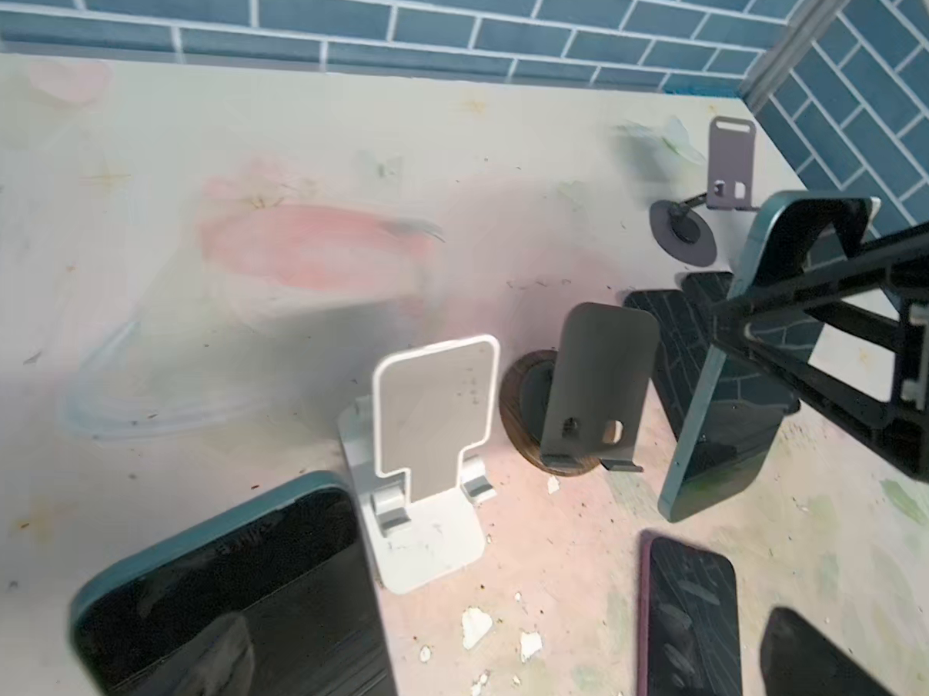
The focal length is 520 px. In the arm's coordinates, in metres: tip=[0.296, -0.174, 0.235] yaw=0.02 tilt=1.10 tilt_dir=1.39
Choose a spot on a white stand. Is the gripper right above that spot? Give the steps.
White stand: at (411, 431)
Going straight down, the gripper lands at: (390, 656)
Offset right in the image ≈ 0.004 m
Offset up in the image ≈ 0.088 m
Image right, in the arm's axes = (cos(yaw), sin(yaw)) = (cos(0.02), sin(0.02)) = (1.000, 0.020)
Image up, in the arm's axes = (-sin(yaw), cos(yaw)) = (-0.020, 1.000)
Move = offset right * image right + offset up * image up = 0.004 * (1.000, 0.020) + 0.088 * (-0.020, 1.000) = (0.002, 0.088) m
Goal = tip + move = (0.296, -0.174) + (0.002, 0.088) = (0.298, -0.086) m
Distance to move = sqrt(0.002^2 + 0.088^2) = 0.088 m
Lined up (within 0.02 m)? 0.088 >= 0.02, so no
